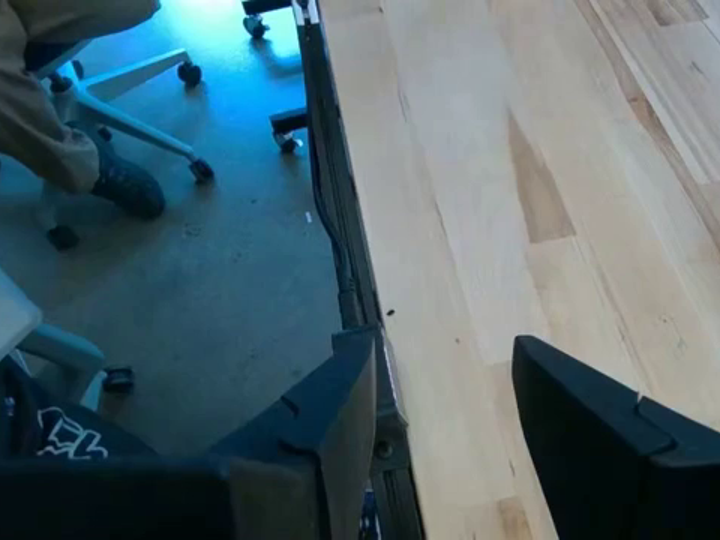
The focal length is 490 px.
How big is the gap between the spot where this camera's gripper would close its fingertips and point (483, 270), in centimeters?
19.7

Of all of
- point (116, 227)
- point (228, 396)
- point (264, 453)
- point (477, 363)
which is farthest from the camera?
point (116, 227)

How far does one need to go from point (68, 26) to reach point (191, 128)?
0.52 m

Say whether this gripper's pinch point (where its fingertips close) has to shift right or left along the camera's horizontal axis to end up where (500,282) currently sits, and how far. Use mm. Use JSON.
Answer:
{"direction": "right", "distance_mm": 65}

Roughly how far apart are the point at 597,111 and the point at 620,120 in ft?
0.06

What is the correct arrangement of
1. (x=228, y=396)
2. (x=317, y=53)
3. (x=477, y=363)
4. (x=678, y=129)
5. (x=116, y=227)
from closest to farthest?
(x=477, y=363), (x=678, y=129), (x=317, y=53), (x=228, y=396), (x=116, y=227)

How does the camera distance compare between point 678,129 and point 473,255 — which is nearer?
point 473,255

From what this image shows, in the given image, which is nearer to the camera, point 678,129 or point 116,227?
point 678,129

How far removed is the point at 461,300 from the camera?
28.9 centimetres

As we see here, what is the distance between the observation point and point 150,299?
118.2 centimetres

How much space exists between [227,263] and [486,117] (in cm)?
95.3

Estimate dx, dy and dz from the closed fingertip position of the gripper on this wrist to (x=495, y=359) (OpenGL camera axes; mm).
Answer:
(56, -33, -163)

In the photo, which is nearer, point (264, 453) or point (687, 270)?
point (264, 453)

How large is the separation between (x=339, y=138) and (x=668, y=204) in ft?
0.75

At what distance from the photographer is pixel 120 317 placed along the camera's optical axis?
1.17 metres

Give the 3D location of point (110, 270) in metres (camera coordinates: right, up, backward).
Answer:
(-0.595, -0.002, -1.224)

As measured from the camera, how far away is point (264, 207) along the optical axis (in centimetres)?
126.3

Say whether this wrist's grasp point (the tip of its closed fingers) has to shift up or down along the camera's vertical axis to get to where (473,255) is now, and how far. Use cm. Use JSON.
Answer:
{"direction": "up", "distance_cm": 2.7}

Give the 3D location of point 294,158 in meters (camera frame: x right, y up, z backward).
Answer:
(-0.170, 0.298, -1.316)

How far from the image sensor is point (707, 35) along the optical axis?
36.5 cm

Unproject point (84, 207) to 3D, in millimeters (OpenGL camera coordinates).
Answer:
(-701, 160, -1313)

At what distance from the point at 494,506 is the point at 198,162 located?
122.7cm

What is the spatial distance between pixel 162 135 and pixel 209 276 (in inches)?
15.66

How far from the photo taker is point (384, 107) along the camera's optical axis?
0.36 m

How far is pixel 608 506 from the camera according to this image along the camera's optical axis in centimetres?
6.4

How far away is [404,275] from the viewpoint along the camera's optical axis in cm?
30.1

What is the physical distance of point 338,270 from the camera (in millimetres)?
302
